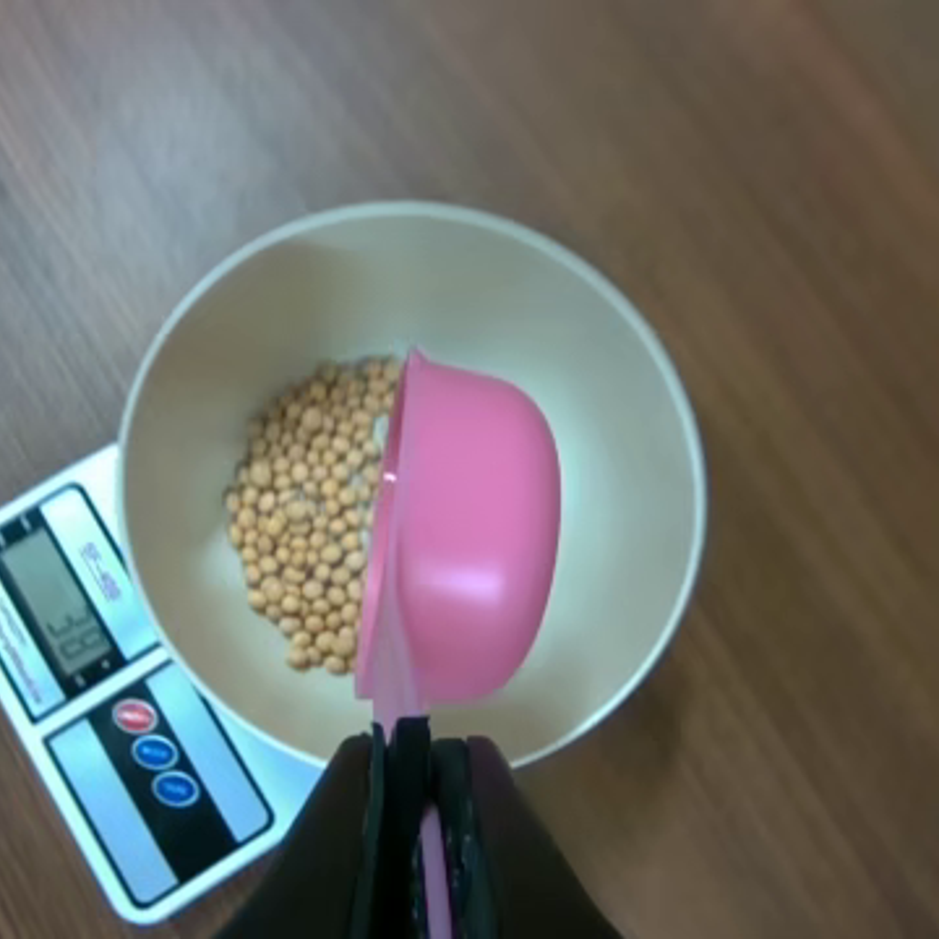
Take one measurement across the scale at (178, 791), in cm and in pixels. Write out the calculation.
Physical span ≈ 15.2 cm
Edge pixels: (9, 506), (234, 870)
Apparent span = √((234 - 9)² + (870 - 506)²) = 428 px
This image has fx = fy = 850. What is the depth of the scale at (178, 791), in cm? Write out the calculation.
Depth = focal length × physical span / apparent span = 850 × 15.2 / 428 = 30.2 cm
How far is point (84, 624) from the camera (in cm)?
29.9
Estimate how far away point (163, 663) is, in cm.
29.7
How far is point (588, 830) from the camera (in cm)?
32.3
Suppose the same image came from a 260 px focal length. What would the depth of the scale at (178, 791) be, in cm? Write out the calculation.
Depth = focal length × physical span / apparent span = 260 × 15.2 / 428 = 9.2 cm
